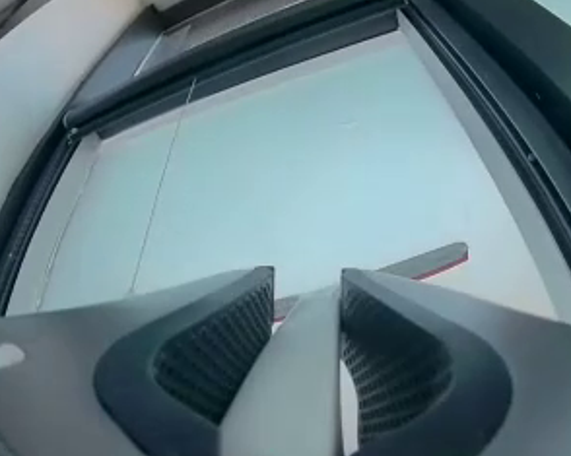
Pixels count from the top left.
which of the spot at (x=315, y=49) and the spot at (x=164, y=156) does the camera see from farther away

The spot at (x=164, y=156)

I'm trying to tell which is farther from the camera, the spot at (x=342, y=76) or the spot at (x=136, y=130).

The spot at (x=136, y=130)

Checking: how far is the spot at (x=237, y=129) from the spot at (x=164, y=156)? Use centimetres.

Around 17.2 centimeters

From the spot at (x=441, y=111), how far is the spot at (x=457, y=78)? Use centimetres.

Around 6.4 centimeters

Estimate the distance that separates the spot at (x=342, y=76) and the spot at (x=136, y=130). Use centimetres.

Around 49.8 centimeters

